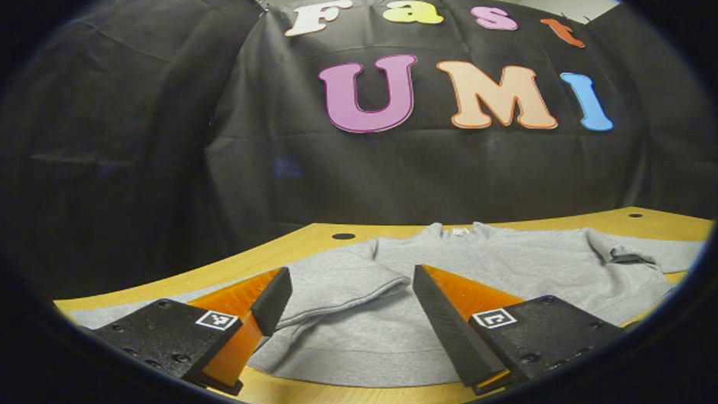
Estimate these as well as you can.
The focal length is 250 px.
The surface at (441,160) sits 706 millimeters from the camera.
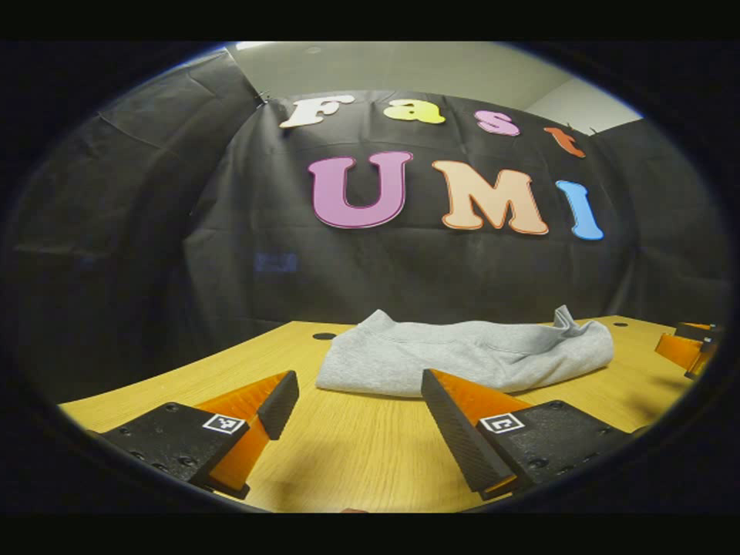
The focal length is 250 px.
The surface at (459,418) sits 77 millimeters from the camera.
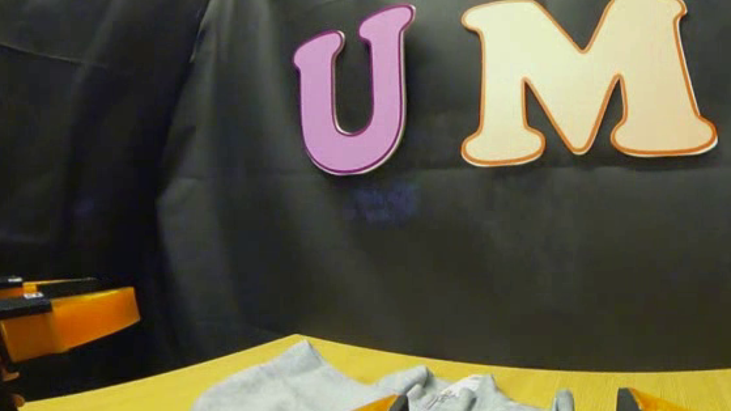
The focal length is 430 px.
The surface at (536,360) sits 563 millimeters from the camera.
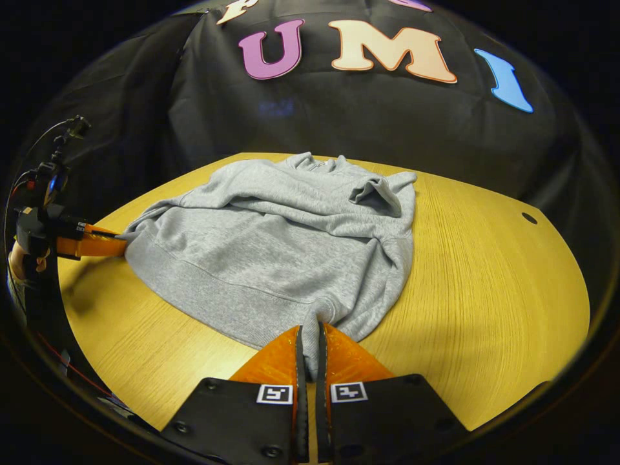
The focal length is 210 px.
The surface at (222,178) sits 358 millimeters from the camera.
